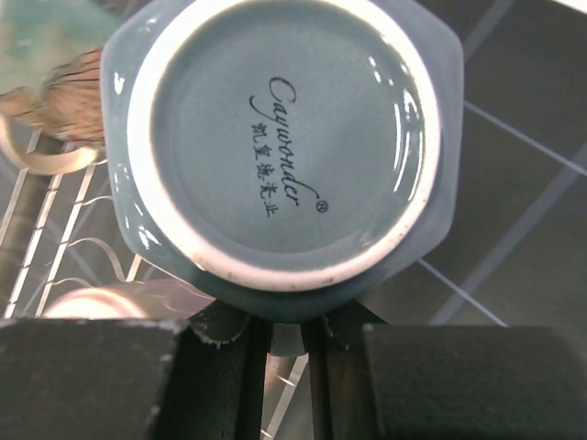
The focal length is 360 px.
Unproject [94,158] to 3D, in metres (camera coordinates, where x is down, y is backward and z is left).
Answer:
(-0.050, -0.289, 0.162)

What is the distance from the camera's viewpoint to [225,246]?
76 millimetres

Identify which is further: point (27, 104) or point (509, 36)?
point (509, 36)

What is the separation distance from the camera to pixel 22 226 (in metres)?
0.330

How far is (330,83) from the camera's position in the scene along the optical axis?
0.078 m

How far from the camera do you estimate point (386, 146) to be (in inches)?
3.12

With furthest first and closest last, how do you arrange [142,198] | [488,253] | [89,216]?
1. [89,216]
2. [488,253]
3. [142,198]

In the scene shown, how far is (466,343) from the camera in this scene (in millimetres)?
33

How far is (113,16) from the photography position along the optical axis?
197mm

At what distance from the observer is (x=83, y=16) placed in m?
0.181

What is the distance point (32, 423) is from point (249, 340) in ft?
0.129

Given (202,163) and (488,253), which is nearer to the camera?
(202,163)

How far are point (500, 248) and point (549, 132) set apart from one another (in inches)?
3.30

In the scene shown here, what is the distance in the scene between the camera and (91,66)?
0.609 ft

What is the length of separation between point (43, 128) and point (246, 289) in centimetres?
19.3

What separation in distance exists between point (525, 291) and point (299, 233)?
0.721 feet

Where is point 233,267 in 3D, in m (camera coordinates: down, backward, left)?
(0.010, -0.074, 0.013)

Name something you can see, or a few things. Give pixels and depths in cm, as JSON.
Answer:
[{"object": "teal-grey mug", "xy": [284, 137], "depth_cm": 7.9}]
